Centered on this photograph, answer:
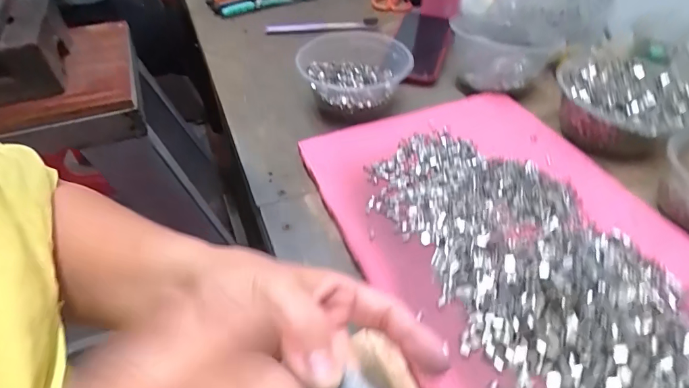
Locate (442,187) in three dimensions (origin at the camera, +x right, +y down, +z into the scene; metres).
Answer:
(0.093, -0.006, 0.388)

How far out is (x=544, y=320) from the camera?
0.28 m

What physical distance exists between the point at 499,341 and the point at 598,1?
0.48 m

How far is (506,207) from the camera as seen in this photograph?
369mm

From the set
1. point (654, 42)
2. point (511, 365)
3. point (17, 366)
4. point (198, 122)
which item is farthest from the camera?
point (198, 122)

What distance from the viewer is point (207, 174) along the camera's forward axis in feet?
3.45

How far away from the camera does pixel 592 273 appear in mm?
295

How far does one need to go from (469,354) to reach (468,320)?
2.5 centimetres

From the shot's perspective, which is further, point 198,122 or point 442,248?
point 198,122

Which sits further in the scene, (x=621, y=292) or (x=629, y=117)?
(x=629, y=117)

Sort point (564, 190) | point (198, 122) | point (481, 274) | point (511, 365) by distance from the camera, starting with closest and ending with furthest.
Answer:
point (511, 365)
point (481, 274)
point (564, 190)
point (198, 122)

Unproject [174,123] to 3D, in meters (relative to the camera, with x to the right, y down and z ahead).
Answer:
(-0.395, -0.164, 0.948)

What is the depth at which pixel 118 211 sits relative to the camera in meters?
0.30

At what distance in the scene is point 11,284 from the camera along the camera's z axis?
184mm

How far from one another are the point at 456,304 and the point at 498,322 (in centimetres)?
3.1

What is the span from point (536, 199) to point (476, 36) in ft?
0.93

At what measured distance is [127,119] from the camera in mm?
620

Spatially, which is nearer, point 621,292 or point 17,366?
point 17,366

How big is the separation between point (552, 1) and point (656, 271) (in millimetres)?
535

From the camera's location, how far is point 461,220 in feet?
1.16

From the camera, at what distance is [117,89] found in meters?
0.60

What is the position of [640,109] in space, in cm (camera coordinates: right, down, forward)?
(29.9, -8.5, 41.2)

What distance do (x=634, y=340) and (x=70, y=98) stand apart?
737 mm
